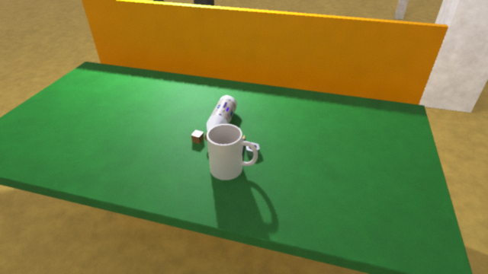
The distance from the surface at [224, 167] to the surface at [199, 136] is 0.15 metres.
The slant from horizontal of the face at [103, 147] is 0 deg.
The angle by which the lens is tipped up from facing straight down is 52 deg.
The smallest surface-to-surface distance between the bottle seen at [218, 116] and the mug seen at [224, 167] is 0.04 metres.
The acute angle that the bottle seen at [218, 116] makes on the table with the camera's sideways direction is 76 deg.
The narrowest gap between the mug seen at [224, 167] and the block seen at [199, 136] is 0.08 metres.
